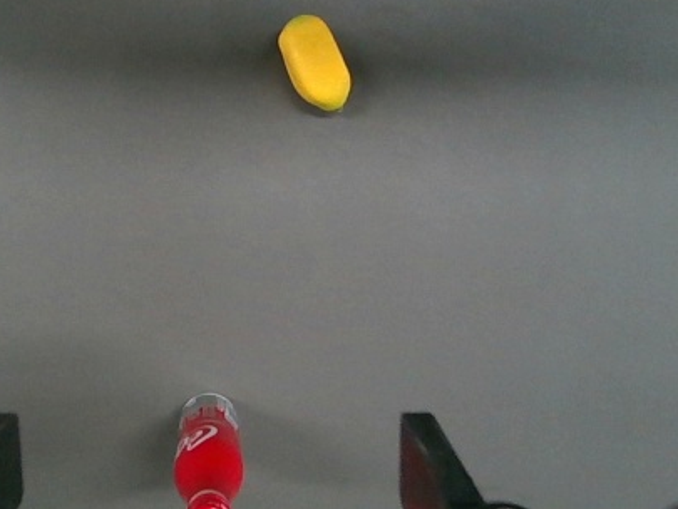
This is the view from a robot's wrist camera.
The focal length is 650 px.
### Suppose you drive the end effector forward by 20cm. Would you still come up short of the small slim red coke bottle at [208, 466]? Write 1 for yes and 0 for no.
1

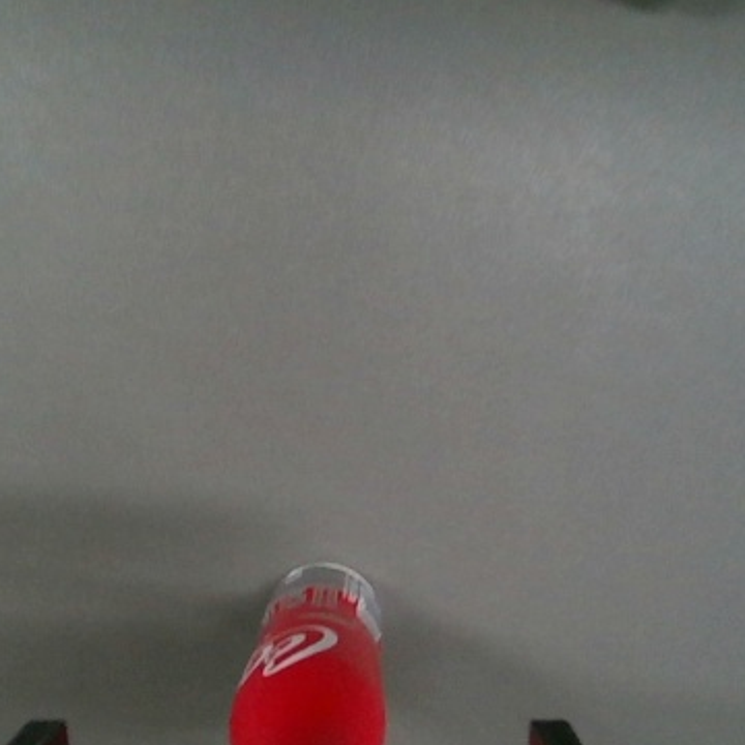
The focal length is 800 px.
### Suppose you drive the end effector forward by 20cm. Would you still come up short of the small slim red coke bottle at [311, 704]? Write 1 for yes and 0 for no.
0

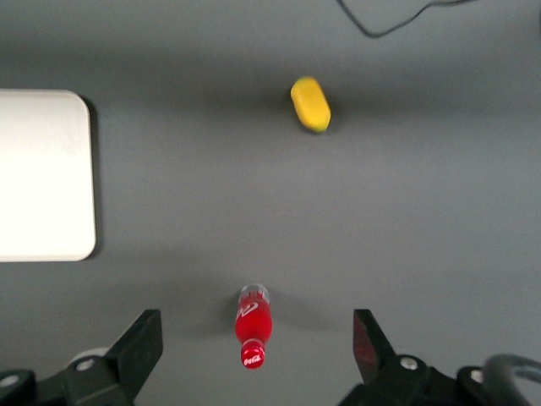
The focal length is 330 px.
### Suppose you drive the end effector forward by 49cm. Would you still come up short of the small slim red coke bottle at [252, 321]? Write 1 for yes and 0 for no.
0

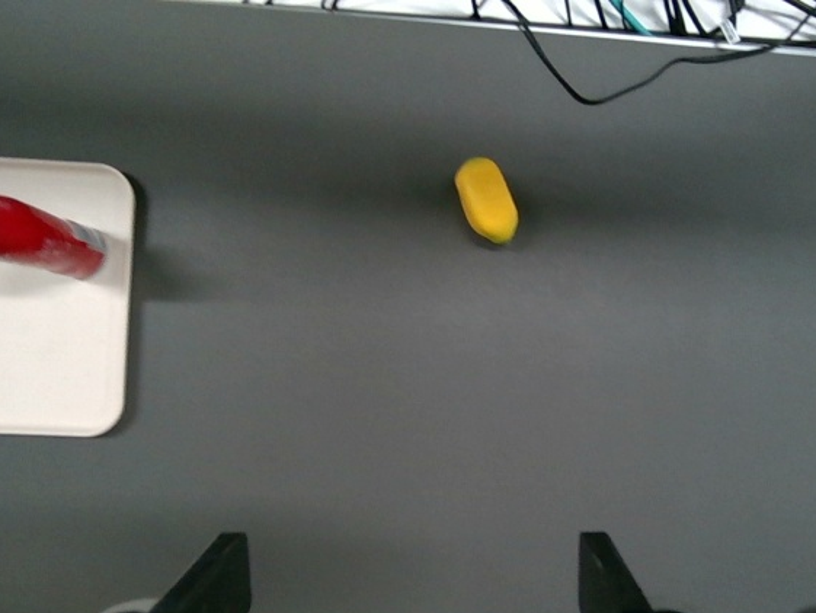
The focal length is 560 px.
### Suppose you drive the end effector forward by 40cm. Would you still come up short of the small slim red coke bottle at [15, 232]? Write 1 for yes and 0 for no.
0

